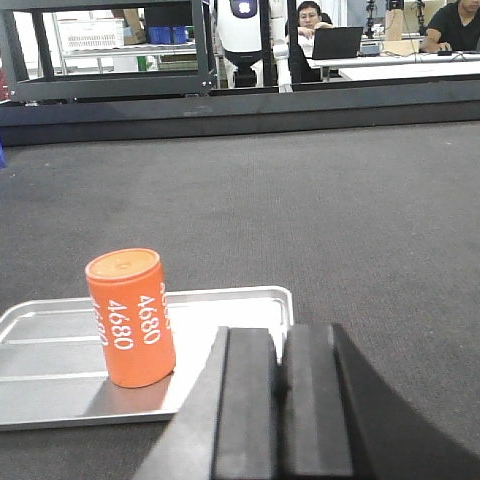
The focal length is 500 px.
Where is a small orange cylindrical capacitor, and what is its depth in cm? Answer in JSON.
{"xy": [129, 318], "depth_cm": 30.4}
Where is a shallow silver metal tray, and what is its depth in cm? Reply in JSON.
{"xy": [23, 375], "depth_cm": 34.2}
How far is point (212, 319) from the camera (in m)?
0.392
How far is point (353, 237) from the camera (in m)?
0.530
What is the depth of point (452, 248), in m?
0.492
